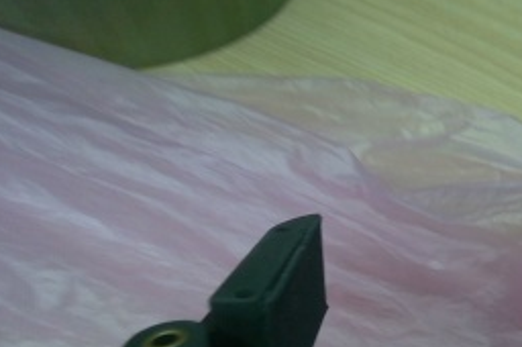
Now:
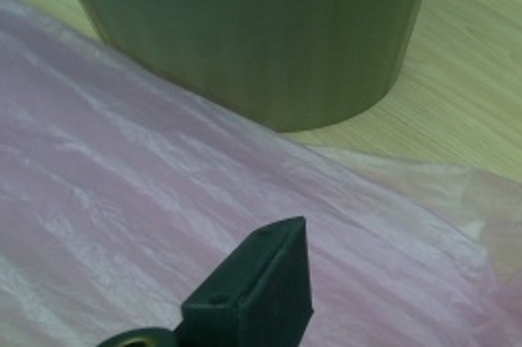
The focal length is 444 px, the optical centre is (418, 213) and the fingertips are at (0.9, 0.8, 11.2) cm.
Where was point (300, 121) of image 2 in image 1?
[164, 52]
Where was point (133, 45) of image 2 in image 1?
out of view
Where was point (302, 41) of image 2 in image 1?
out of view
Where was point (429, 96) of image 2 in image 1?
[330, 9]
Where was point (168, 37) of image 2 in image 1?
out of view
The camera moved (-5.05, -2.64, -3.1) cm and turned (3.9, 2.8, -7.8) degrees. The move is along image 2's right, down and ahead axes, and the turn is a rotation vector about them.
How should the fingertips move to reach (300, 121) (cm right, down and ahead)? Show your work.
Same point in image 1: (164, 52)
Lens distortion: small
Corrected for the turn = (164, 52) rotated by (-3.9, -2.8, 7.8) degrees = (164, 47)
Disparity in x = 164 - 300 = -136 px
Pixels from centre = 164 - 418 = -254 px
Depth = (focal length * move right - pixels from centre * move ahead) / disparity = (444 * (-5.05) - (-254) * (-3.1)) / (-136) = (-2242.2 - 787.4) / (-136) = -3029.6 / (-136) = 22.3 cm
Right of the camera = (x - centre x) * depth / focal length = (300 - 418) * 22.3 / 444 = -5.9 cm
Down from the camera = (y - centre y) * depth / focal length = (121 - 213) * 22.3 / 444 = -4.6 cm
From the fingertips = (right, down, depth) - fingertips = (-5.9, -4.6, 22.3) - (0.9, 0.8, 11.2) = (-6.8, -5.4, 11.1) cm
Between the fingers? no
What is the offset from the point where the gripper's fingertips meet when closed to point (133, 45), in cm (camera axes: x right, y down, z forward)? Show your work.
Same point in image 1: out of view, so can't triangulate
Estimated depth ≈ 19.2 cm
Right of the camera = (x - centre x) * depth / focal length = (133 - 418) * 19.2 / 444 = -12.3 cm
Down from the camera = (y - centre y) * depth / focal length = (45 - 213) * 19.2 / 444 = -7.3 cm
From the fingertips = (right, down, depth) - fingertips = (-12.3, -7.3, 19.2) - (0.9, 0.8, 11.2) = (-13.2, -8.1, 8.0) cm
Between the fingers? no
